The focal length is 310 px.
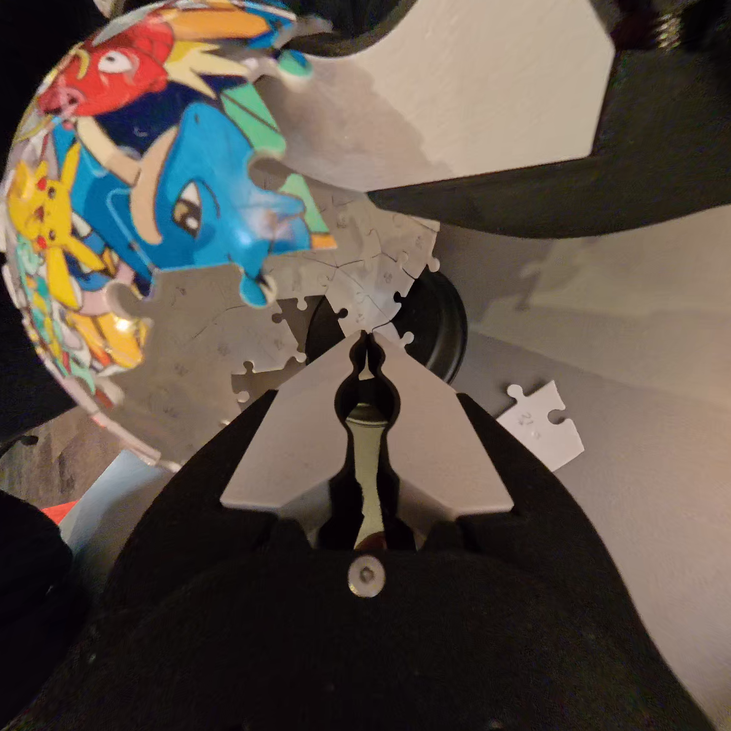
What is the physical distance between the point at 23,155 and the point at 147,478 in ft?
0.75

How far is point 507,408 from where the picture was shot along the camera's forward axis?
12.7 centimetres

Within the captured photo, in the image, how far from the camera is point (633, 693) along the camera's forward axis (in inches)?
1.53

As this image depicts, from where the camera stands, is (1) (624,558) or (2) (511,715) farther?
(1) (624,558)

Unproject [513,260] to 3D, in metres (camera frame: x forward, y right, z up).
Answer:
(0.140, 0.068, 0.048)

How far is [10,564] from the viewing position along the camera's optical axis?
0.18 m

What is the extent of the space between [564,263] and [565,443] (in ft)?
0.25

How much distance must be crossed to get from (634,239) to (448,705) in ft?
0.51

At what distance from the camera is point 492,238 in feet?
0.48

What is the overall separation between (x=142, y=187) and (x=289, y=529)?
6.1 centimetres

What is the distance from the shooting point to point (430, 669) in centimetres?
4.1

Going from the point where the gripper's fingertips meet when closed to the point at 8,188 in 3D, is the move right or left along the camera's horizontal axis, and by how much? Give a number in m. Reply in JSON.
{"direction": "left", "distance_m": 0.060}

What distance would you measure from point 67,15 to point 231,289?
0.332 feet

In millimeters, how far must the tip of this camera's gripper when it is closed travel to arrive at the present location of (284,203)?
109

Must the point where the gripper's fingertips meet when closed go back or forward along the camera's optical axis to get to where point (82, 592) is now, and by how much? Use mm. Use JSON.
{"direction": "forward", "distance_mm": 67}

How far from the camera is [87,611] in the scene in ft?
0.70

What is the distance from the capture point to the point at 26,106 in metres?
0.11

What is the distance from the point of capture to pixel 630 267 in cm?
11.9

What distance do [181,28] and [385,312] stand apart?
0.12m

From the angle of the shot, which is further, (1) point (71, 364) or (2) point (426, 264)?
(2) point (426, 264)

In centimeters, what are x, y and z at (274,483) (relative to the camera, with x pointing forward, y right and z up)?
(6.8, -2.0, -2.6)

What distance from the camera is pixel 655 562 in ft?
0.32

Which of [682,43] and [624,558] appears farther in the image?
[624,558]

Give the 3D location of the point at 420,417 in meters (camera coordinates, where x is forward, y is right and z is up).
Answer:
(0.086, 0.016, -0.015)

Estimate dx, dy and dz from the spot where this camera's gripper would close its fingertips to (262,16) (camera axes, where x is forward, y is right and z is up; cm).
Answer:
(-10.3, -1.7, 4.2)
